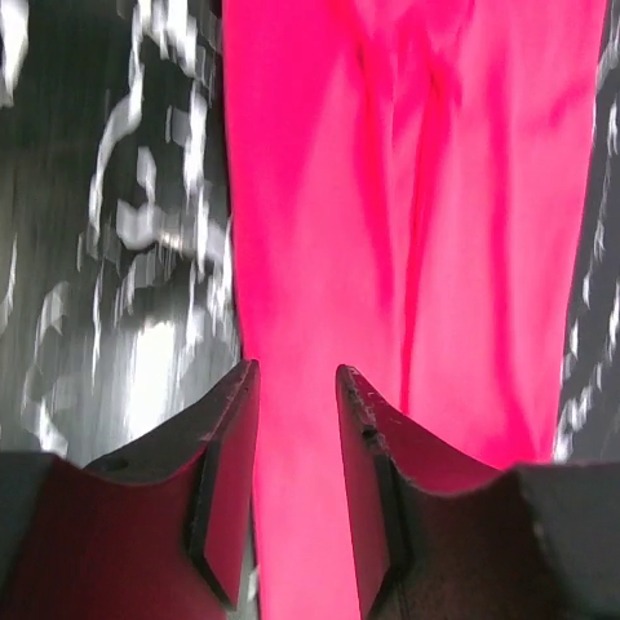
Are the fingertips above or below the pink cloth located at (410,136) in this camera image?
In the camera image, the fingertips are below the pink cloth located at (410,136).
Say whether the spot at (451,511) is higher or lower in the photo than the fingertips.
In the photo, the spot at (451,511) appears lower than the fingertips.
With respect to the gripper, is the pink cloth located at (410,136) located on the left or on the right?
Easy: right.
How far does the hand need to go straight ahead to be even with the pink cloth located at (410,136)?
Around 5.6 inches forward.
